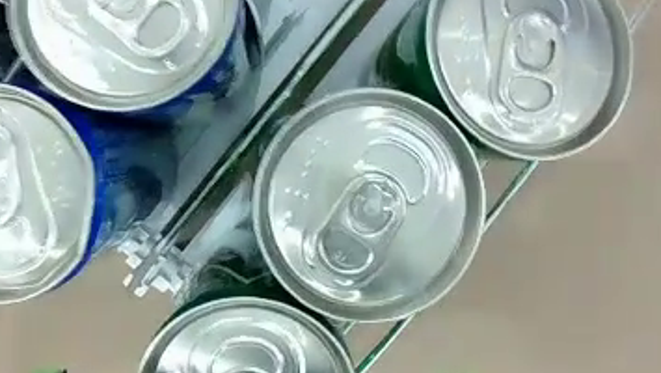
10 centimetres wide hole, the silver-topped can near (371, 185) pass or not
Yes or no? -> yes
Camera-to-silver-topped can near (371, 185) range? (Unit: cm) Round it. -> ~14 centimetres
